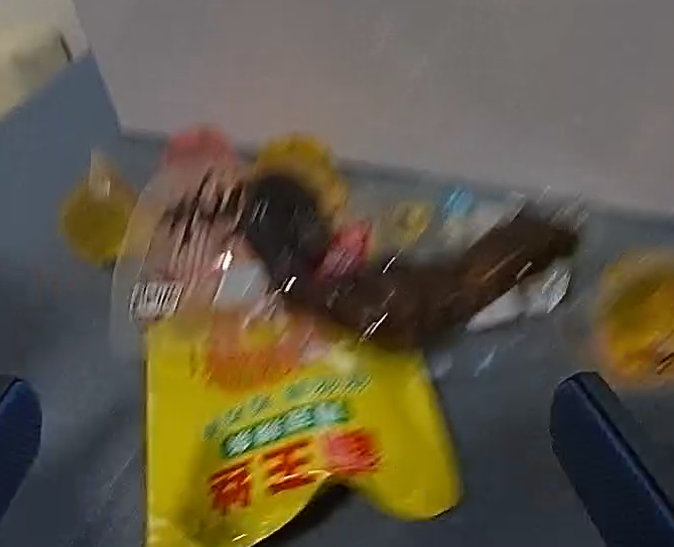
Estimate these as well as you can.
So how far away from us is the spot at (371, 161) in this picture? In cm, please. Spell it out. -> twenty-six centimetres
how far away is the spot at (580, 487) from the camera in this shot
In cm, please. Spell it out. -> ten centimetres
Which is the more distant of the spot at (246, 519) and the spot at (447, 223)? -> the spot at (447, 223)
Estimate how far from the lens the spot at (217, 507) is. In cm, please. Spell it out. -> fifteen centimetres
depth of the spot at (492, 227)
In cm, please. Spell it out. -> twenty centimetres
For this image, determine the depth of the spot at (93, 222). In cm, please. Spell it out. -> twenty-three centimetres
